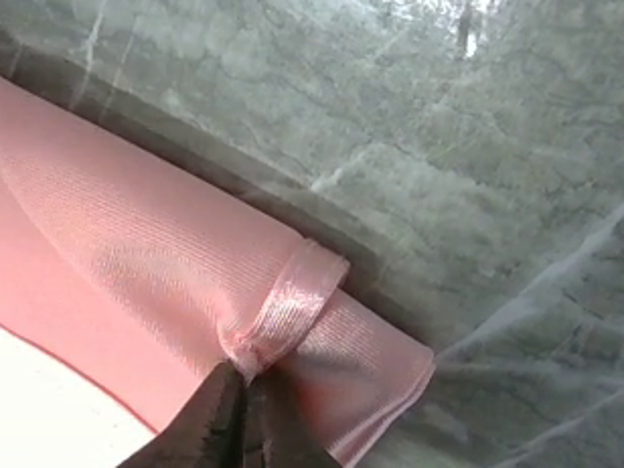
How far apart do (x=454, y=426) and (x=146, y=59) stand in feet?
0.261

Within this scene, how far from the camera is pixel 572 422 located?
12.3cm

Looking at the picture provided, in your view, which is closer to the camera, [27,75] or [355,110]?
[355,110]

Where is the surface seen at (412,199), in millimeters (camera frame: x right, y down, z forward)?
(14, -5, 116)

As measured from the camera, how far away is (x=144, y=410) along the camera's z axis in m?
0.173

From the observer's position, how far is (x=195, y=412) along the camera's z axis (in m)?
0.114

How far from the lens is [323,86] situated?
114 mm

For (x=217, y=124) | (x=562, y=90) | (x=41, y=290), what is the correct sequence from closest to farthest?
(x=562, y=90) < (x=217, y=124) < (x=41, y=290)

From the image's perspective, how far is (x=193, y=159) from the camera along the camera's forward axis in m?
0.134

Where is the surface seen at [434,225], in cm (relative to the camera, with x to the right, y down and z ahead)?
(1.8, -0.1, 11.7)

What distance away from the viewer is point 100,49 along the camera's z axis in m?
0.131

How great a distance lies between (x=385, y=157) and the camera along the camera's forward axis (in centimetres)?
11.5

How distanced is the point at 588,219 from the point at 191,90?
6.2cm

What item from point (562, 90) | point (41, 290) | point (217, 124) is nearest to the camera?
point (562, 90)

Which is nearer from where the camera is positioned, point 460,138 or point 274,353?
point 460,138

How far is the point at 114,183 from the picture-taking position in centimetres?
13.4

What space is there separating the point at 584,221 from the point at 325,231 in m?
0.040

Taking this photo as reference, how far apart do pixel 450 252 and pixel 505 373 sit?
2.2cm

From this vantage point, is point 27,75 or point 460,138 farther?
point 27,75

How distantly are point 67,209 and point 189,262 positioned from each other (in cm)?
2.5

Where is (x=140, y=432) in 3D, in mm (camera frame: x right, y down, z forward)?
(-39, 46, 179)

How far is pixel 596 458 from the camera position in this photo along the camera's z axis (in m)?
0.124

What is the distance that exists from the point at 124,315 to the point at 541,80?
0.094 m
